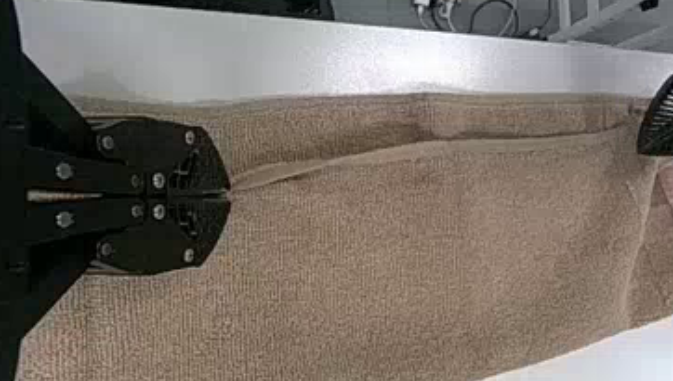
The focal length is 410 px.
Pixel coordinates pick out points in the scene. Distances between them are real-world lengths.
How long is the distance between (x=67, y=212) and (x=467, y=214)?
210 millimetres

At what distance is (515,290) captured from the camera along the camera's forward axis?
0.262 metres

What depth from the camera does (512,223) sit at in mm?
263

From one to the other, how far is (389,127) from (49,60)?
0.575ft

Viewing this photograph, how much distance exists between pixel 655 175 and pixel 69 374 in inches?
15.72

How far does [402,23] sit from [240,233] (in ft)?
3.543

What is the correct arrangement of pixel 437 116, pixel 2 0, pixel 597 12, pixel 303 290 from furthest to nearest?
1. pixel 597 12
2. pixel 437 116
3. pixel 303 290
4. pixel 2 0

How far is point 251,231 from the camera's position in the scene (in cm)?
21.9

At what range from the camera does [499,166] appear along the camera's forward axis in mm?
263

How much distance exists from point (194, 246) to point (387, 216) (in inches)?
4.46

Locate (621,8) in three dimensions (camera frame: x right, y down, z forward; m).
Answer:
(0.704, -0.451, 0.943)

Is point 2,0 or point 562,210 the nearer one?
point 2,0

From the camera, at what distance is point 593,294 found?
27.7 cm

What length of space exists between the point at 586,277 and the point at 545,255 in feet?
0.132

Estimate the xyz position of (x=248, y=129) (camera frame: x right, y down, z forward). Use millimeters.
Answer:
(-47, -33, 222)

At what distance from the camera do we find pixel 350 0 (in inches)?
43.47

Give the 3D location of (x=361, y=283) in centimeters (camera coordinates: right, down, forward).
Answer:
(1.5, 5.4, 23.3)

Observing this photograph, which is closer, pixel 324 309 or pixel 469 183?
pixel 324 309

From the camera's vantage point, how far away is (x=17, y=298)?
106 mm

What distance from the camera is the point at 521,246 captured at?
265 millimetres

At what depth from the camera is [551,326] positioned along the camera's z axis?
10.47 inches

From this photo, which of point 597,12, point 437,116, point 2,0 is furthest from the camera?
point 597,12

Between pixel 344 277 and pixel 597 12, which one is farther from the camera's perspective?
pixel 597 12
